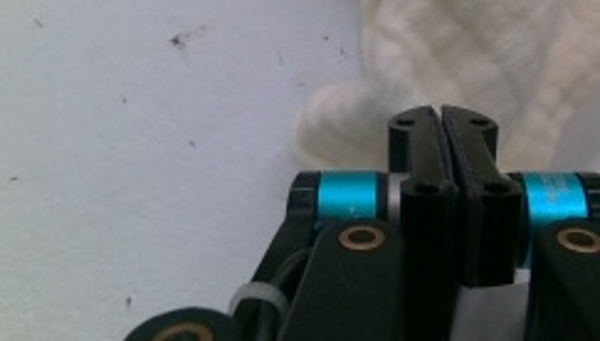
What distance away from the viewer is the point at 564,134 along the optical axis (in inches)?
5.54

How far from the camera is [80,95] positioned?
0.189 meters

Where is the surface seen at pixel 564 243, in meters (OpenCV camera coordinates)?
(0.035, 0.010, 0.067)

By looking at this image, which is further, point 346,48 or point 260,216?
point 346,48

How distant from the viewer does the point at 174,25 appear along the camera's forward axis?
0.196 meters

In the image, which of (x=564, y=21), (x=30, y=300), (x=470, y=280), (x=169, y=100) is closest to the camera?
(x=470, y=280)

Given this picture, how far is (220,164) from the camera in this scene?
16.4 cm

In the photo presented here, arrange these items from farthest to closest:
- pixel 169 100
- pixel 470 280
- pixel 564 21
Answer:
1. pixel 169 100
2. pixel 564 21
3. pixel 470 280

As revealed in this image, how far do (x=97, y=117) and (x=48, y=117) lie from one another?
0.017 metres

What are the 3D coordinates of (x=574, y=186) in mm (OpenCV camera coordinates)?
(43, 3, 79)

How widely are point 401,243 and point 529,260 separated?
0.023m

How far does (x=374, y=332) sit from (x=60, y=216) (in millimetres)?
134

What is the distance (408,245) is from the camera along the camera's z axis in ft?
0.259

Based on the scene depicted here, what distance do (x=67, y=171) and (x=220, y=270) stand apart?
6.1 cm

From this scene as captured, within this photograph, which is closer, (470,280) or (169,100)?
(470,280)

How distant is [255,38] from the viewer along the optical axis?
186 millimetres

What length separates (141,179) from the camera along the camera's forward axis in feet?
0.551

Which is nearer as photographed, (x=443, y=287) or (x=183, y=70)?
(x=443, y=287)

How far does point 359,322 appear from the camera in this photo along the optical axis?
0.058m

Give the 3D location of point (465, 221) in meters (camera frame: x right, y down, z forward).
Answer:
(0.025, 0.008, 0.079)

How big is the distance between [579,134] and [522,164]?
22 millimetres

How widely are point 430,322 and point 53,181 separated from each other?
133 mm

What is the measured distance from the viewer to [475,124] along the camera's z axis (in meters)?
0.101
